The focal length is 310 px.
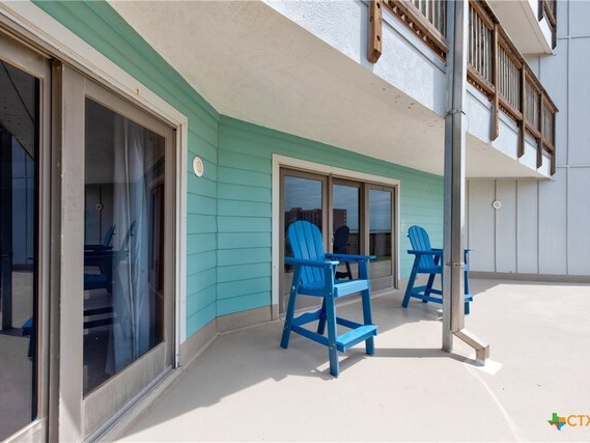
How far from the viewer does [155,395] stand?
1.79 metres

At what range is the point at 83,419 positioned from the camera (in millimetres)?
1381

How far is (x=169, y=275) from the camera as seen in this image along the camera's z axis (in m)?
2.04

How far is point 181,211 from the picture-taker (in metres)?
2.12

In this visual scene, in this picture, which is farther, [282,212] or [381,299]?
[381,299]

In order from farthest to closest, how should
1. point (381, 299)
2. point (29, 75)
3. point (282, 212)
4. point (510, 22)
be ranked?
point (510, 22) > point (381, 299) > point (282, 212) > point (29, 75)

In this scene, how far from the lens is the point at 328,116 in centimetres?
270

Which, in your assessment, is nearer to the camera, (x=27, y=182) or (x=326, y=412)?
(x=27, y=182)

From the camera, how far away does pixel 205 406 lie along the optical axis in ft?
5.63

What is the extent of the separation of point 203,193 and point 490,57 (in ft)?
10.4

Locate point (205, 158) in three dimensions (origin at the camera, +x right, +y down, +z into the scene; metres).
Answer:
(-0.70, -0.50, 2.50)

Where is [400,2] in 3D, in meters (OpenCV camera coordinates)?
(0.69, -1.42, 2.02)

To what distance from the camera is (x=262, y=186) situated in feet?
10.0

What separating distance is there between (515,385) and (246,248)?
88.3 inches

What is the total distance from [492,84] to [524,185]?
12.3 feet

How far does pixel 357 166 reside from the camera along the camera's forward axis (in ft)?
13.2

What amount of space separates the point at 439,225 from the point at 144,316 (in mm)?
5336

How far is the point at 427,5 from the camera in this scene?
7.76 feet

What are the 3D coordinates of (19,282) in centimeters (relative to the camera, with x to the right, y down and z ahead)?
(-119, 27, 140)

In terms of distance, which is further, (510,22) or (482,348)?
(510,22)

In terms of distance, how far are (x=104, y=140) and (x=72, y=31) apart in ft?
1.53

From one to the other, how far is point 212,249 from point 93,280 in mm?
1137

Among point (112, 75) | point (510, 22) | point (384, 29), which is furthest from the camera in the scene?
point (510, 22)
